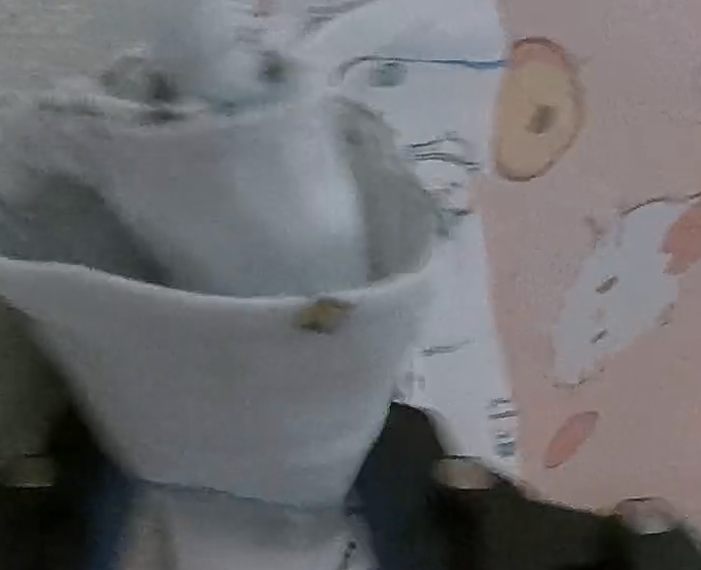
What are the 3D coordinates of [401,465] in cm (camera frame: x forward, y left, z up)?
(9.3, -0.8, -2.7)

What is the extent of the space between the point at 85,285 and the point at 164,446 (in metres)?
0.031

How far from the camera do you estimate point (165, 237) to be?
0.075m

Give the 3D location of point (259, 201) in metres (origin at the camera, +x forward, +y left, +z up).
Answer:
(0.071, 0.010, 0.010)

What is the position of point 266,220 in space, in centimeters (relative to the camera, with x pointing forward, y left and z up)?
(7.3, 1.0, 0.7)

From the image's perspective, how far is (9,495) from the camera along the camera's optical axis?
0.243ft

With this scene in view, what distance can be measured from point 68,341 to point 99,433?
0.073 ft

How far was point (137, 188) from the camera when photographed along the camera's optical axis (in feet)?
0.232

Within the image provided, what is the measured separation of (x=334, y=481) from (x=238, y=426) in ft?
0.072

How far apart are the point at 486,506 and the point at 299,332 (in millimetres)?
37

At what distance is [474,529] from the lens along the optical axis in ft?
0.257

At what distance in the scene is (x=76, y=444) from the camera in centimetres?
8.9

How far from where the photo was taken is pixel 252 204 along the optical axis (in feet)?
0.234

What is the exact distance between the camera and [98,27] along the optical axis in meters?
0.111

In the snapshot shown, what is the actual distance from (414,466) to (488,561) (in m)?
0.024

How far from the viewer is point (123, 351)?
2.86 inches

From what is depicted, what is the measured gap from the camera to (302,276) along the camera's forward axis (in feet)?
0.257

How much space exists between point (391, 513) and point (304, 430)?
0.060 ft
